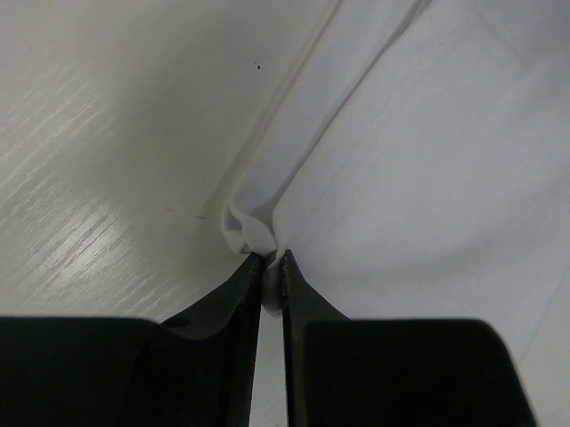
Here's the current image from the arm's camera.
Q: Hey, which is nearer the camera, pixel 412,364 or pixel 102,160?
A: pixel 412,364
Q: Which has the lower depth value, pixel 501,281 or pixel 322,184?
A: pixel 322,184
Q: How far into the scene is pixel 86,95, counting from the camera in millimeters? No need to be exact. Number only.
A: 123
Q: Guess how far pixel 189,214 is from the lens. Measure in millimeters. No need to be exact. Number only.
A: 143
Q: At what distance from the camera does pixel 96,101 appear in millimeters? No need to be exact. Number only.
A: 124
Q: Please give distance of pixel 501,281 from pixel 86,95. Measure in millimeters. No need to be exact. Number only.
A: 222
